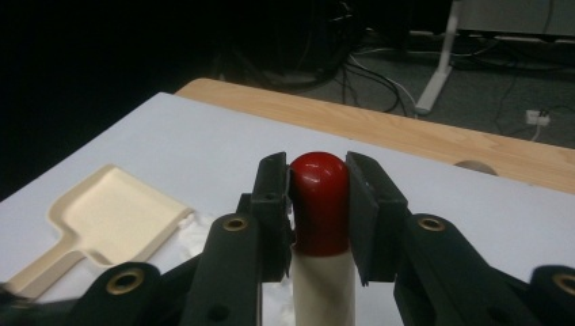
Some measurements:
The distance of the cream dustpan near (111, 218) from the spot at (543, 109) is about 1.659 meters.
The real-world distance between the spot at (521, 269) and the spot at (182, 227) is approximately 0.326 meters.
When the cream brush handle near (320, 209) and the cream dustpan near (111, 218) are compared by camera distance, the farther is the cream dustpan.
From the lens, the spot at (379, 67) is about 1.751 meters away.
The photo places the spot at (521, 269) at a depth of 0.248 meters.
The camera is separated from the spot at (543, 109) by 1.287 meters.
Of the spot at (182, 227) and the spot at (294, 196), the camera is closer to the spot at (294, 196).
